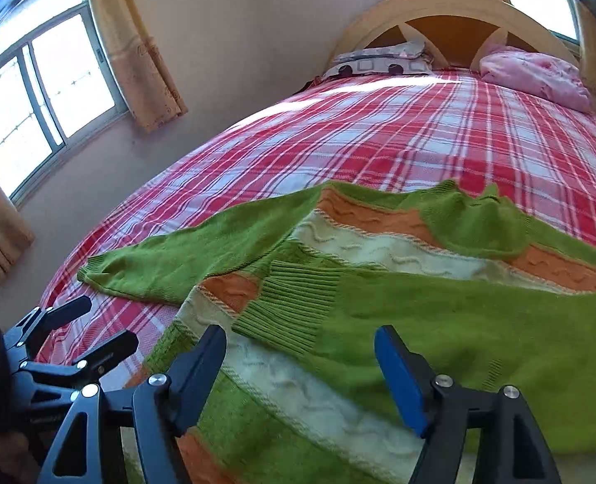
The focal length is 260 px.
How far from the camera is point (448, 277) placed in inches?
6.40

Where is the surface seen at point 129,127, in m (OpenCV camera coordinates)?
(-0.999, -0.712, 1.173)

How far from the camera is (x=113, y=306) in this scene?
0.884 feet

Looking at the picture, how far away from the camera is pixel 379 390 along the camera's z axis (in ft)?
0.375

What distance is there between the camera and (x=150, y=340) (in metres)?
0.210

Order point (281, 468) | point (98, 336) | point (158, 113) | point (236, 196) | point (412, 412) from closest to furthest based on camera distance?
1. point (412, 412)
2. point (281, 468)
3. point (98, 336)
4. point (236, 196)
5. point (158, 113)

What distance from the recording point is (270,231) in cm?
26.6

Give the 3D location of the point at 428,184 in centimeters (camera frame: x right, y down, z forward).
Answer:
(15.2, -7.0, 26.5)

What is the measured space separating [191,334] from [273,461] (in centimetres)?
12.4

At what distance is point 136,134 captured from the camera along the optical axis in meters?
1.217

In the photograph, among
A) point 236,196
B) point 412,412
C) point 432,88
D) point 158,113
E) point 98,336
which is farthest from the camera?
point 158,113

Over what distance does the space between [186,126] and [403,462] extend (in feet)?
5.843

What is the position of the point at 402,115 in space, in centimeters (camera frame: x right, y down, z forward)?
(22.3, -27.7, 47.1)

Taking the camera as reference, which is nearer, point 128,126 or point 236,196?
point 236,196

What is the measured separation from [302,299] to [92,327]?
296 millimetres

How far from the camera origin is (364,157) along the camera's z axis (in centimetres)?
34.6

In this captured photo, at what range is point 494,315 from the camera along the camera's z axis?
12.6 centimetres

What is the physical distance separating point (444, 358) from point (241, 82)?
202.2cm

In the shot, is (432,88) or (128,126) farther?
(128,126)

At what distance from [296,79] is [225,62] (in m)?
0.584

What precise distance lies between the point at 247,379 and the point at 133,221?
1.537ft

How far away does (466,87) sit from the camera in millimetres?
630

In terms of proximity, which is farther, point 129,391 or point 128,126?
point 128,126
